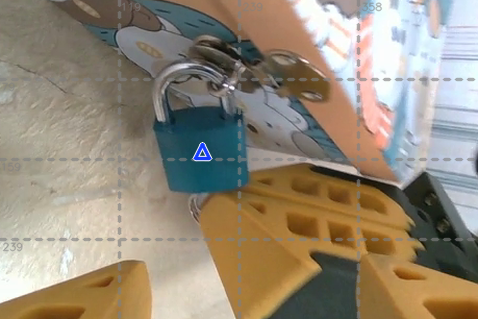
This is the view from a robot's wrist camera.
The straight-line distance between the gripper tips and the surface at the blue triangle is 4 cm.
